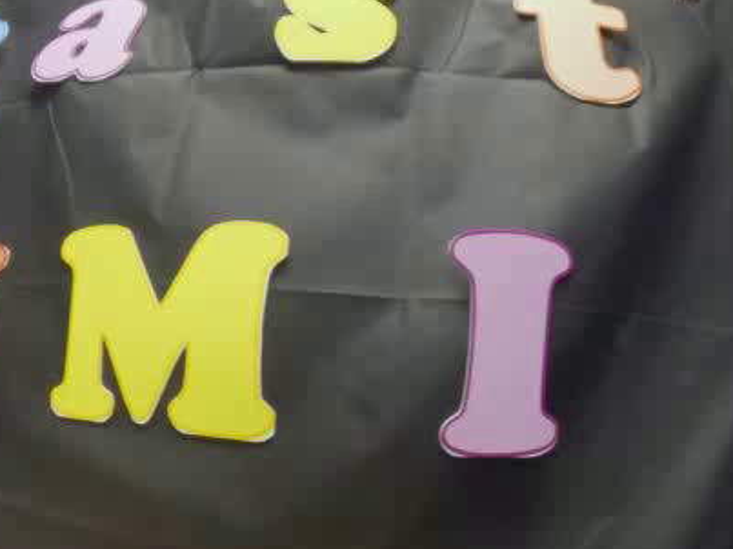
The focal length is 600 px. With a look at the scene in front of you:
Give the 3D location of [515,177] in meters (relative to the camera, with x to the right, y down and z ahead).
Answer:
(0.194, -0.154, 0.771)

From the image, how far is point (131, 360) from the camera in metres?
0.73

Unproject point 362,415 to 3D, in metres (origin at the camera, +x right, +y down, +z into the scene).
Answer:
(-0.003, 0.190, 0.702)

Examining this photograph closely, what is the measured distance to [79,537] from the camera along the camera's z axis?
69.1 centimetres

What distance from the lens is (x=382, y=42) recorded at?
2.683 feet

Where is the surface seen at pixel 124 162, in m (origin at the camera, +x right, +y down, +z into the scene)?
(-0.333, -0.201, 0.803)

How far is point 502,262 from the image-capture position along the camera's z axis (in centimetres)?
73.9

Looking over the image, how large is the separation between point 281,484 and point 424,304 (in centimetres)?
30.9

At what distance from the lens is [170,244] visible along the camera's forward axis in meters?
0.77

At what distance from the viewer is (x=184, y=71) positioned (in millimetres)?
830

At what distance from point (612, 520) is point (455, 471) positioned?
0.24 meters

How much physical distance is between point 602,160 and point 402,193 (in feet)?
0.93

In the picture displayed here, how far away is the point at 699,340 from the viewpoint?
2.451ft

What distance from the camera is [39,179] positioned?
835 mm

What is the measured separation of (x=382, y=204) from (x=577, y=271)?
0.863 feet

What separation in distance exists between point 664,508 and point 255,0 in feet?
3.35

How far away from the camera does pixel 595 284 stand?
2.436ft

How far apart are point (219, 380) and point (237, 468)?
0.419 feet
